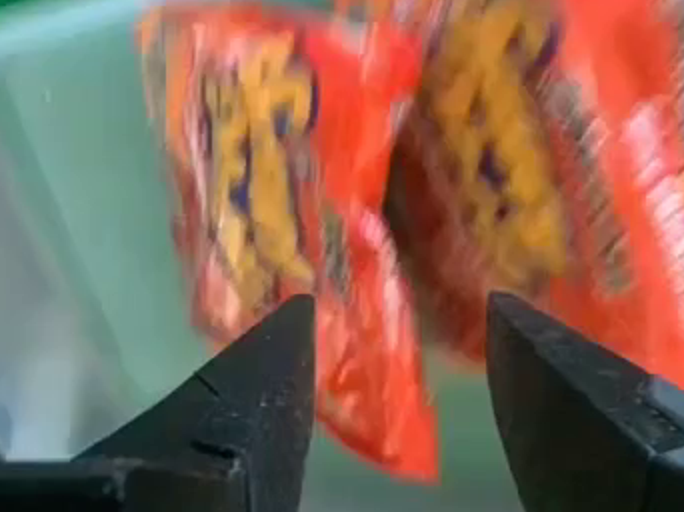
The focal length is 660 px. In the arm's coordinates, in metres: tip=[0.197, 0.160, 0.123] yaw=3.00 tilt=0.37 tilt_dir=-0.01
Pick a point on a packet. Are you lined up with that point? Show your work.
Packet: pixel (281, 85)
Going straight down, the gripper lands at: (482, 218)
Error right in the image: about -0.046 m
Error up in the image: about 0.031 m
Image right, in the arm's axes = (cos(yaw), sin(yaw)) = (cos(3.00), sin(3.00)) = (-0.990, 0.141)
Image up, in the arm's axes = (-sin(yaw), cos(yaw)) = (-0.141, -0.990)
Move = error right * image right + error up * image up = -0.046 * (-0.990, 0.141) + 0.031 * (-0.141, -0.990) = (0.041, -0.037) m
New position = tip + move = (0.197, 0.160) + (0.041, -0.037) = (0.238, 0.123) m
Length of the move = sqrt(0.041^2 + (-0.037)^2) = 0.055 m
Lined up (within 0.02 m)? 0.055 >= 0.02, so no
